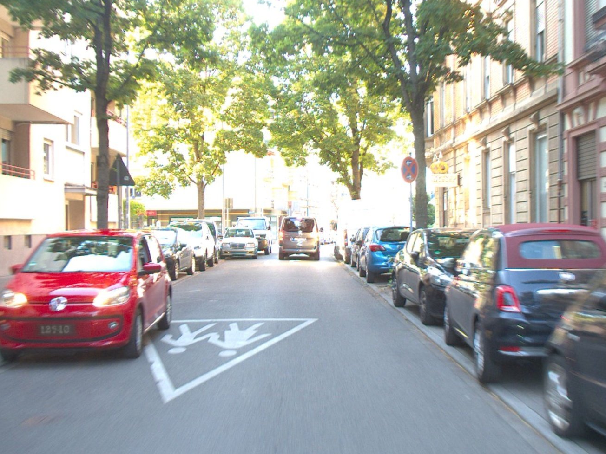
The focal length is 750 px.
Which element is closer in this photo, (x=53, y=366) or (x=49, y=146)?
(x=53, y=366)

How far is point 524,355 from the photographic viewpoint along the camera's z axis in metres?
6.85

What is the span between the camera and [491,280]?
730 centimetres

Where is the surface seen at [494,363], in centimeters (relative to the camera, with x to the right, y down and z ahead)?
(180, 122, 702)

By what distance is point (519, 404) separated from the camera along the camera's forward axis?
6565mm

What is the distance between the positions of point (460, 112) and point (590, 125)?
45.0 feet

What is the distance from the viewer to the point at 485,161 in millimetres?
26995

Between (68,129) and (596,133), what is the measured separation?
61.1 feet

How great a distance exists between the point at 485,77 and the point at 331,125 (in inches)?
321

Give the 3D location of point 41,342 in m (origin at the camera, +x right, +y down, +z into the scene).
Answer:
(-2.88, 1.21, 8.34)

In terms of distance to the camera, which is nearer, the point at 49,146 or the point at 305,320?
the point at 305,320

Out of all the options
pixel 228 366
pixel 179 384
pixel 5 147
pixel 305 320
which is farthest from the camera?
pixel 5 147

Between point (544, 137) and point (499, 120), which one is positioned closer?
point (544, 137)

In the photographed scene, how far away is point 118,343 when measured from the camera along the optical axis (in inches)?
333

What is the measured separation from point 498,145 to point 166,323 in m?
16.6

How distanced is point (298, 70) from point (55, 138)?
1174 centimetres

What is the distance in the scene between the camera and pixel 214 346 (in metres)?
9.58

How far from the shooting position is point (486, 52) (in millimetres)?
14752

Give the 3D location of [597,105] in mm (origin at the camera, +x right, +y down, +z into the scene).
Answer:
(6532, -2569, 16498)

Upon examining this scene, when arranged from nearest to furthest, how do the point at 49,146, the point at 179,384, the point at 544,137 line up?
the point at 179,384, the point at 544,137, the point at 49,146

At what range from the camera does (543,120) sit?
2024 centimetres

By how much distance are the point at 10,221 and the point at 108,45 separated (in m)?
7.23

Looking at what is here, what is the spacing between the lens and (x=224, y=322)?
12017 millimetres
